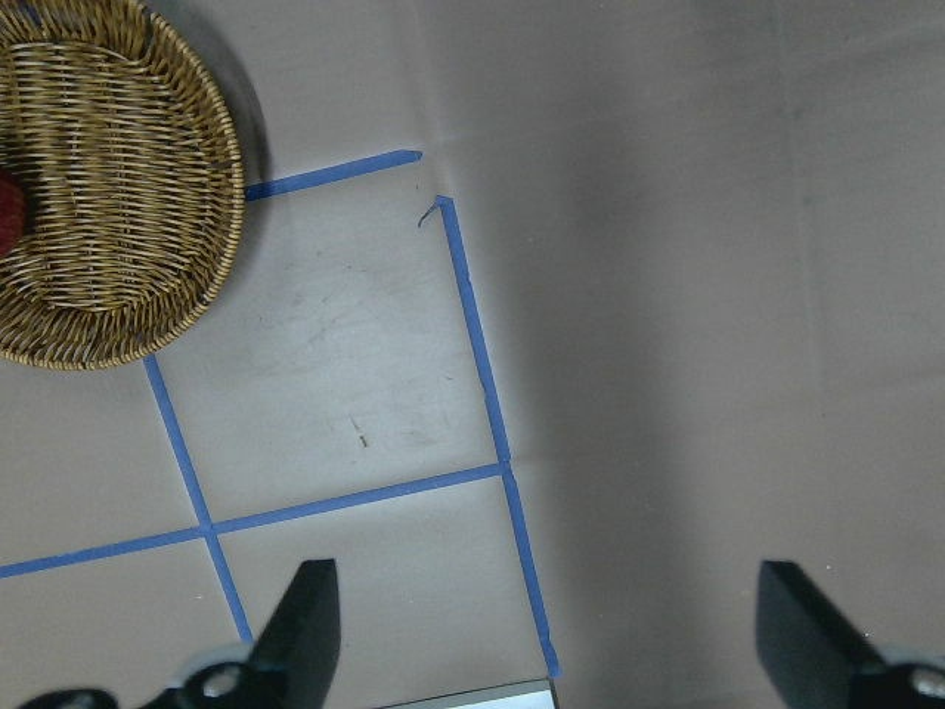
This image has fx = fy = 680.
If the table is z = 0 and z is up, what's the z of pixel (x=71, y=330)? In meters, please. Roughly 0.017 m.
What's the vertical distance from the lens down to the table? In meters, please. Roughly 0.480 m.
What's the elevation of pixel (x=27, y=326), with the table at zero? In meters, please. Roughly 0.021 m.
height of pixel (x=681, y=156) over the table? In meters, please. Roughly 0.000 m.
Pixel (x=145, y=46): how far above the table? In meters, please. Roughly 0.020 m.
